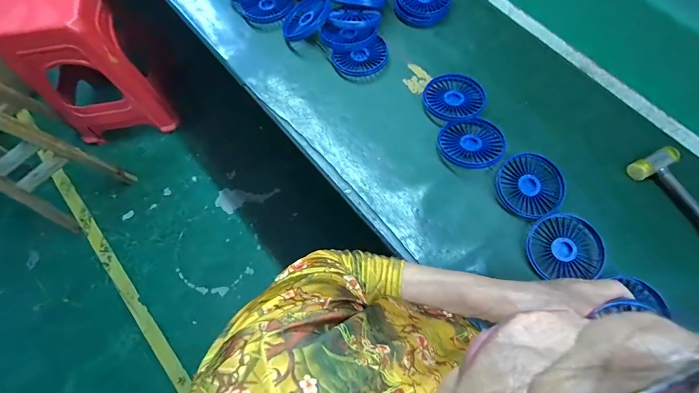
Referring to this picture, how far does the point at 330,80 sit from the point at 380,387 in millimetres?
446

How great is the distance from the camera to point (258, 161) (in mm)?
1244

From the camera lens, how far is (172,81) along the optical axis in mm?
1251

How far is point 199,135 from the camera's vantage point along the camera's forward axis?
128.9 cm

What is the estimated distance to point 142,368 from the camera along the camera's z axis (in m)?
1.01

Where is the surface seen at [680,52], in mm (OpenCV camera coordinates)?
(575, -251, 577)

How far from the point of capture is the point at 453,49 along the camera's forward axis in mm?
522

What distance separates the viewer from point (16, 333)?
1.04 metres

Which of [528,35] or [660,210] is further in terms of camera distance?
[528,35]

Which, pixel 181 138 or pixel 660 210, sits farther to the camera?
pixel 181 138

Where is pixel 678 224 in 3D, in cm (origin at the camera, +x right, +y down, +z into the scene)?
(42.0, 3.6, 42.5)

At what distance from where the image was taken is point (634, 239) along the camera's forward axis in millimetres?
440

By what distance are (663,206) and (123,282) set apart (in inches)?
53.16

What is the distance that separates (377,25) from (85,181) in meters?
1.26

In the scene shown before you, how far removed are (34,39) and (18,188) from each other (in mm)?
415

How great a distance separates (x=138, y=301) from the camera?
1069 mm

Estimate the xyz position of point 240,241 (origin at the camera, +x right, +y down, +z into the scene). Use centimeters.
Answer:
(-37.8, 15.6, 115.1)

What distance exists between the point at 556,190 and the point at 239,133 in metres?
1.12

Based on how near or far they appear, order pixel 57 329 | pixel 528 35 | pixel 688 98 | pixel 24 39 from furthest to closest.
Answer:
pixel 57 329
pixel 24 39
pixel 688 98
pixel 528 35

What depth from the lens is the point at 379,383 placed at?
19.5 cm

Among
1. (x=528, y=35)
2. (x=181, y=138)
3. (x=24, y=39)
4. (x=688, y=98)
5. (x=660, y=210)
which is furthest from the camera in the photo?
(x=181, y=138)

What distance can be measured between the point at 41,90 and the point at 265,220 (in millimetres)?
796

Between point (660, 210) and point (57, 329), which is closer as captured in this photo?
point (660, 210)
